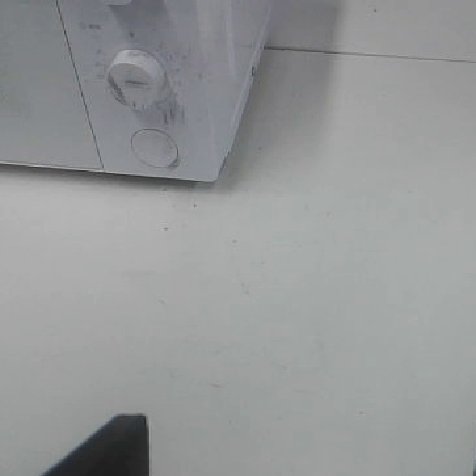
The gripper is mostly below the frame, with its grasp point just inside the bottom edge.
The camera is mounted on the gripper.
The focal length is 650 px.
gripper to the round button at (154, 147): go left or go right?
Left

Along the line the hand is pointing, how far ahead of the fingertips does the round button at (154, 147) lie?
16.3in

